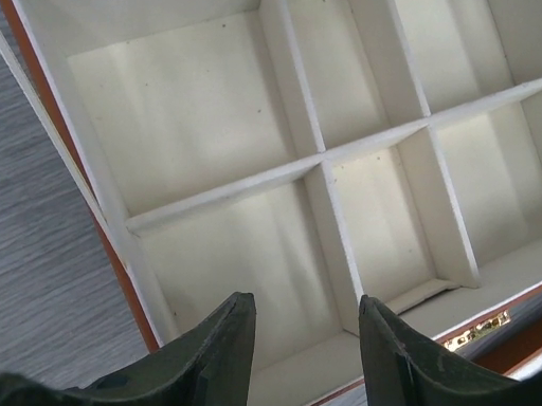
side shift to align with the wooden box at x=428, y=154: 6 centimetres to the right
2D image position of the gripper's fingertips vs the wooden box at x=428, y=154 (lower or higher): lower
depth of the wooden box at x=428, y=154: 19 centimetres
